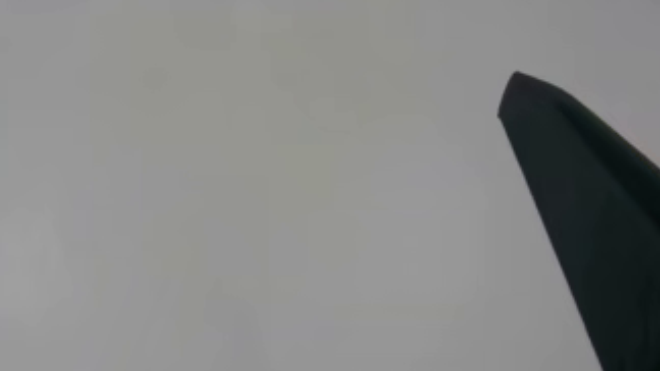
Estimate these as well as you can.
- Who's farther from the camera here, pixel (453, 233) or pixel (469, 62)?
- pixel (469, 62)
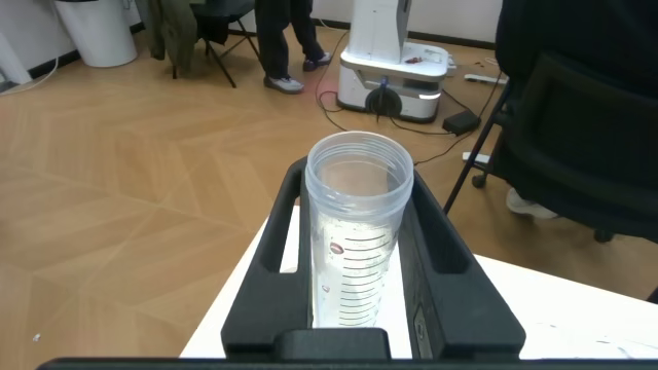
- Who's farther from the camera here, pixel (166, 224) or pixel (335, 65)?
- pixel (335, 65)
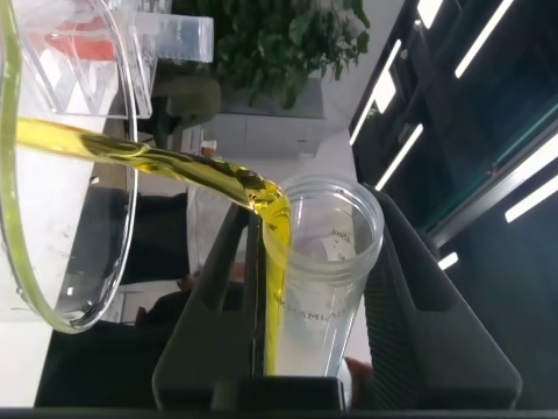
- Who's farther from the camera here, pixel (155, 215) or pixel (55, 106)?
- pixel (155, 215)
